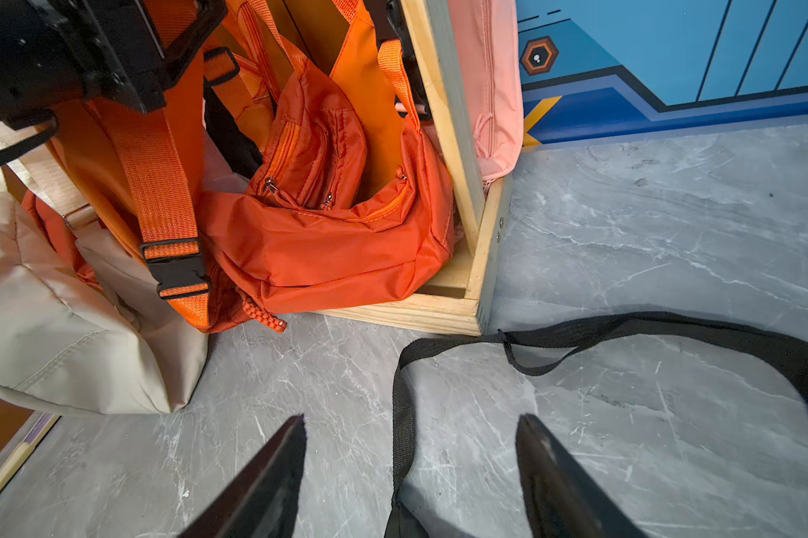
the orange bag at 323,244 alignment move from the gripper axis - Left by 0.096 m and down by 0.049 m
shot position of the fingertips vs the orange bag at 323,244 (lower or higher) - Lower
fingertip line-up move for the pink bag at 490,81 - Right by 0.086 m and up by 0.096 m
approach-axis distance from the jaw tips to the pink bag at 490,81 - 0.330 m
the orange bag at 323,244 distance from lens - 0.328 m
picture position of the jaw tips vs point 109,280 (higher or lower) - Lower
